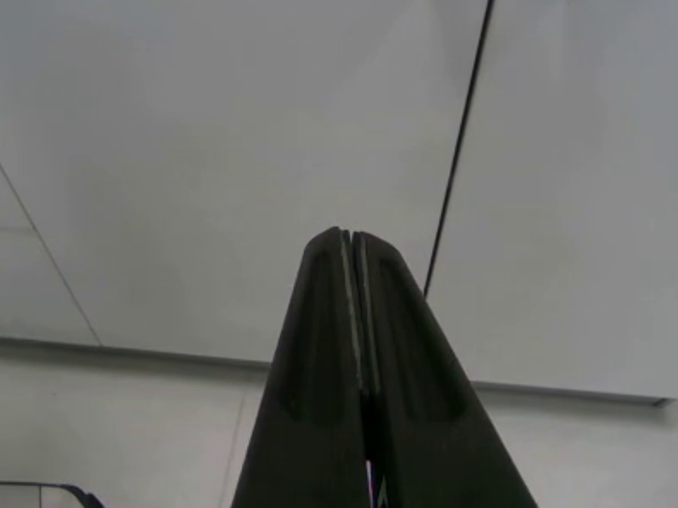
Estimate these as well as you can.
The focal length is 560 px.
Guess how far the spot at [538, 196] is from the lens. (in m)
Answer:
Roughly 0.473 metres.
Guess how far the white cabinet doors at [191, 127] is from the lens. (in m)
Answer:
Roughly 0.438 metres.
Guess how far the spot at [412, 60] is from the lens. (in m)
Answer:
Roughly 0.389 metres.
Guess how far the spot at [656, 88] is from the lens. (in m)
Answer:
Roughly 0.393 metres.
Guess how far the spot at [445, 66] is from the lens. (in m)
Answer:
Roughly 0.390 metres.
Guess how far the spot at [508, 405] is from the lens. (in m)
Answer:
Roughly 0.783 metres.
